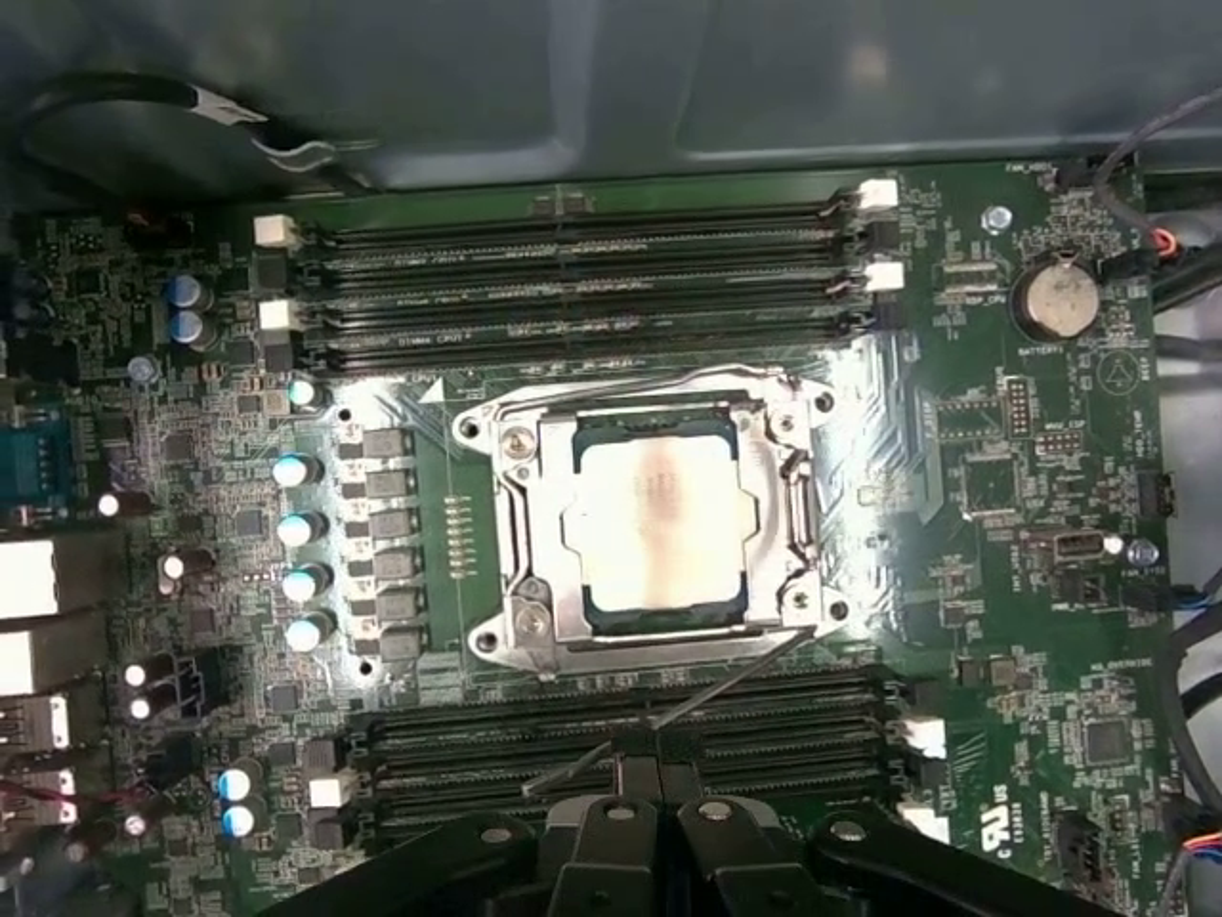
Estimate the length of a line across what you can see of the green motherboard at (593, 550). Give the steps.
Physical span ≈ 28.2 cm
Endpoints: (132, 563), (1163, 535)
Span in pixels = √((1163 - 132)² + (563 - 535)²) = 1031 px
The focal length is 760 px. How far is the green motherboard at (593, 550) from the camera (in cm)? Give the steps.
Depth = focal length × physical span / span in pixels = 760 × 28.2 / 1031 = 20.8 cm
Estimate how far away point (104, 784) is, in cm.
19.0
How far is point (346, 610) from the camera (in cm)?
19.9
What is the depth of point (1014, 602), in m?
0.21
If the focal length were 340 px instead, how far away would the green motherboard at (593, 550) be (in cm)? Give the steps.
Depth = focal length × physical span / span in pixels = 340 × 28.2 / 1031 = 9.3 cm
